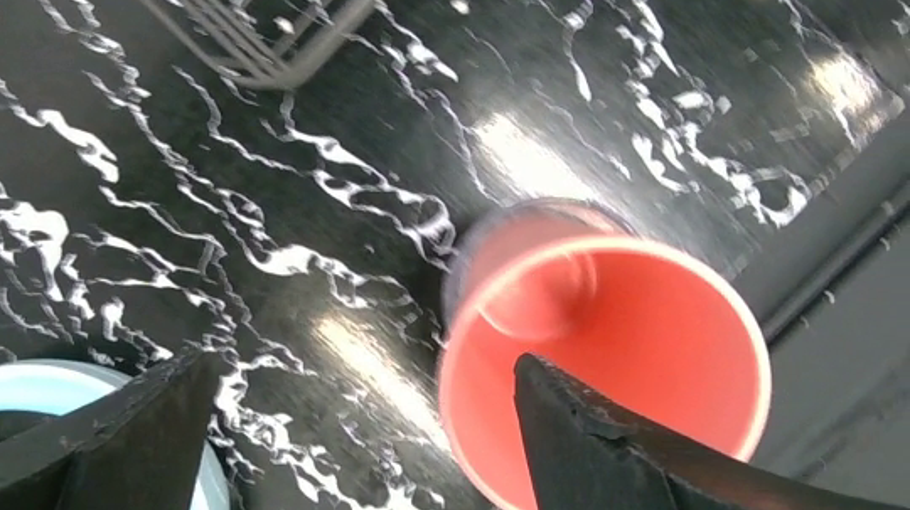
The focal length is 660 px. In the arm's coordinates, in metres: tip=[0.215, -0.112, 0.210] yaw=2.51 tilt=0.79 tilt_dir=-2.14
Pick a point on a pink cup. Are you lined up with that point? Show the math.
Pink cup: at (551, 281)
Where the gripper would land if lowered vertically: (393, 288)
Error right in the picture ≈ 0.080 m
Error up in the picture ≈ 0.005 m
Picture right, in the arm's axes = (cos(yaw), sin(yaw)) = (cos(2.51), sin(2.51)) = (-0.807, 0.590)
Picture up, in the arm's axes = (-sin(yaw), cos(yaw)) = (-0.590, -0.807)
Move = error right · picture right + error up · picture up = 0.080 · (-0.807, 0.590) + 0.005 · (-0.590, -0.807) = (-0.068, 0.043) m
New position = tip + move = (0.215, -0.112) + (-0.068, 0.043) = (0.147, -0.069) m
Distance to move = √((-0.068)² + 0.043²) = 0.080 m
Lined up (within 0.02 m)? 0.080 ≥ 0.02, so no
